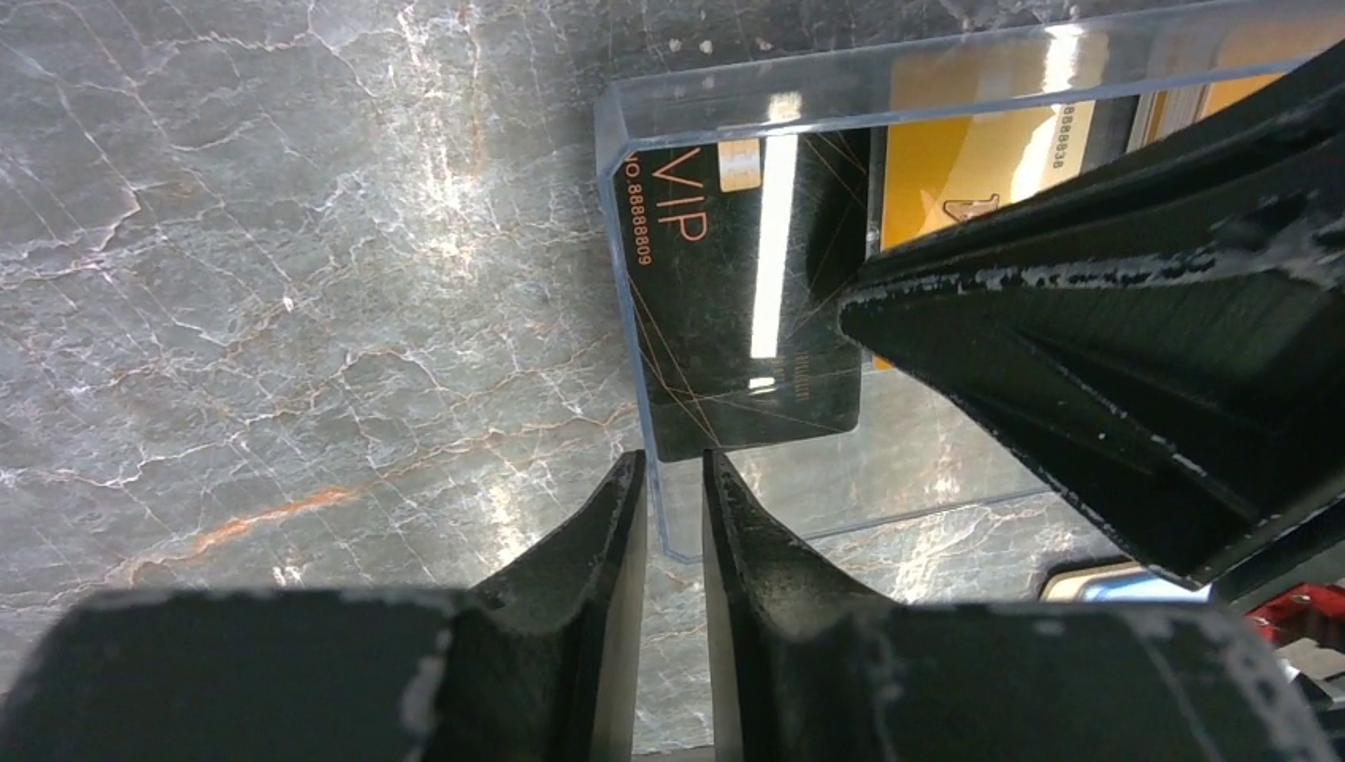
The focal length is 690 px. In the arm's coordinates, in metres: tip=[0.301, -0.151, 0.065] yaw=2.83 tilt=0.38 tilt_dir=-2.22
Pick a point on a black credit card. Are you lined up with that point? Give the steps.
Black credit card: pixel (744, 210)
Going straight down, the gripper lands at: (662, 413)
Offset right in the picture ~ 0.017 m
Offset up in the picture ~ 0.051 m
Picture right, in the arm's axes = (cos(yaw), sin(yaw)) = (cos(2.83), sin(2.83)) = (-0.952, 0.307)
Picture up, in the arm's axes = (-sin(yaw), cos(yaw)) = (-0.307, -0.952)
Move = offset right * picture right + offset up * picture up = 0.017 * (-0.952, 0.307) + 0.051 * (-0.307, -0.952) = (-0.032, -0.043) m
Target = tip + move = (0.301, -0.151) + (-0.032, -0.043) = (0.269, -0.194) m
Length of the move = sqrt((-0.032)**2 + (-0.043)**2) = 0.054 m
Lined up (within 0.02 m)? 0.054 >= 0.02, so no
